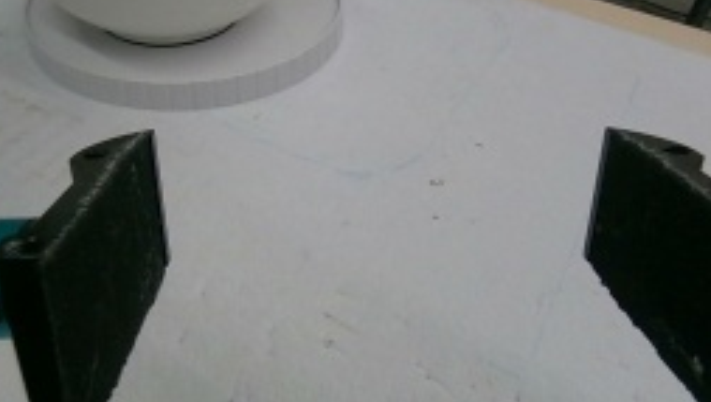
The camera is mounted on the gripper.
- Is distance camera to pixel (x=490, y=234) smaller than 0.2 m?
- No.
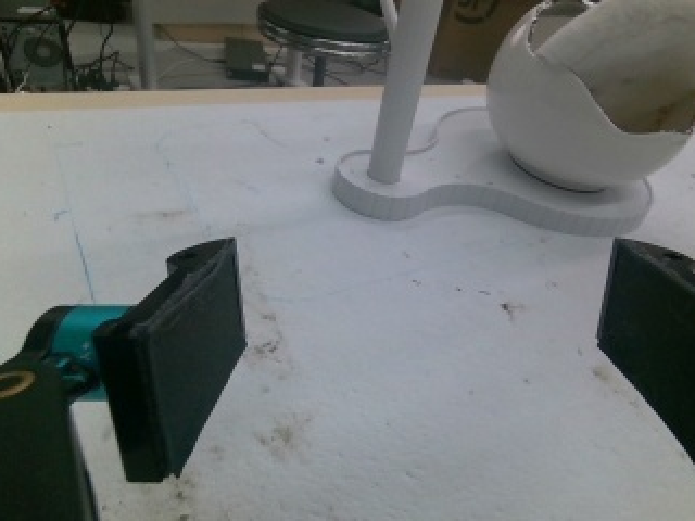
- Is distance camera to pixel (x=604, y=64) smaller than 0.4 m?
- Yes.
